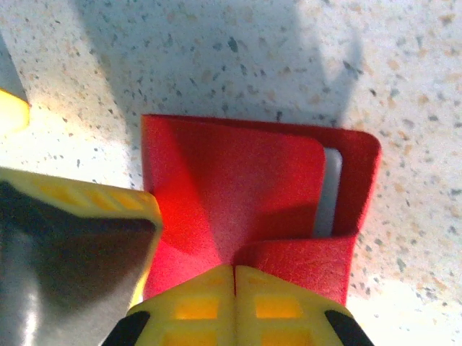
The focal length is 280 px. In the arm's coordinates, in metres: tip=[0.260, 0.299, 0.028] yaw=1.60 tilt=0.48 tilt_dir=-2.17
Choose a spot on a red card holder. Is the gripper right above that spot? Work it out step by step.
Red card holder: at (238, 194)
Where the gripper would land: (245, 268)
Error right in the picture ≈ -0.004 m
Error up in the picture ≈ 0.026 m
Picture right, in the arm's axes = (cos(yaw), sin(yaw)) = (cos(1.60), sin(1.60)) = (-0.029, 1.000)
Picture up, in the arm's axes = (-sin(yaw), cos(yaw)) = (-1.000, -0.029)
Move = error right × picture right + error up × picture up = -0.004 × (-0.029, 1.000) + 0.026 × (-1.000, -0.029) = (-0.026, -0.005) m
New position = tip + move = (0.260, 0.299) + (-0.026, -0.005) = (0.234, 0.294) m
Distance to move = √((-0.026)² + (-0.005)²) = 0.026 m
Lined up (within 0.02 m)? 0.026 ≥ 0.02, so no
